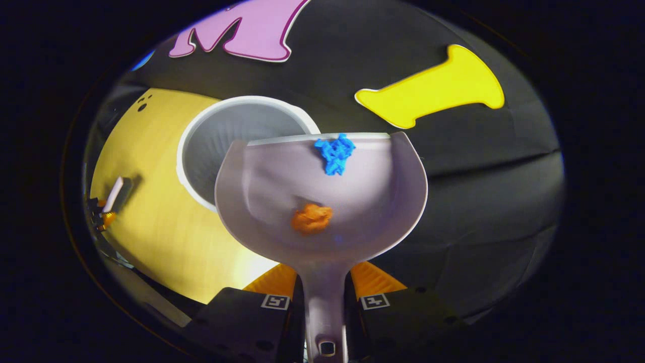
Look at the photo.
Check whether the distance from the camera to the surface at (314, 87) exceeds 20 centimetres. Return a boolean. True
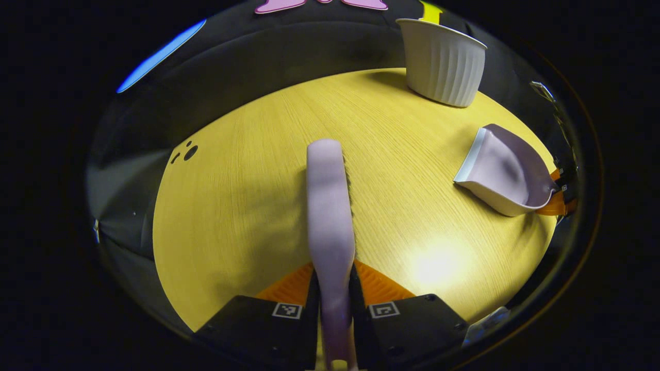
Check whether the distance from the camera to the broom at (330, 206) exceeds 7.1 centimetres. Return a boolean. True
